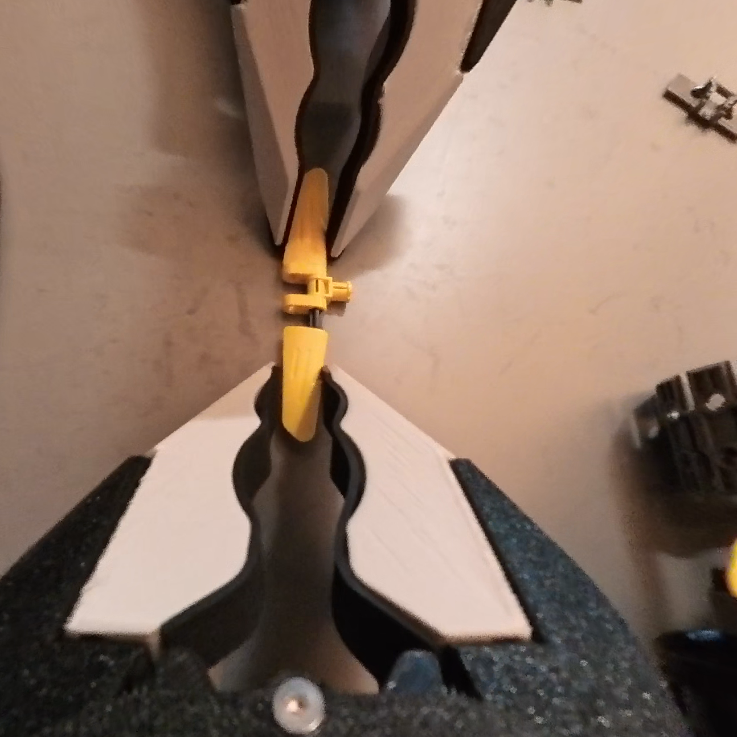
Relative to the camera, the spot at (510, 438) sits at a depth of 16.5 centimetres.
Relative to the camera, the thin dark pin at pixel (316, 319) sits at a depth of 15.9 centimetres.
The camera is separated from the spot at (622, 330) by 18.9 centimetres.
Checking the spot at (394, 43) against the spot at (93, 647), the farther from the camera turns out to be the spot at (394, 43).
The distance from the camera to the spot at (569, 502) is 16.2 centimetres.
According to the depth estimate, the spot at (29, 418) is 13.1 centimetres from the camera.
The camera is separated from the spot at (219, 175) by 17.3 centimetres.
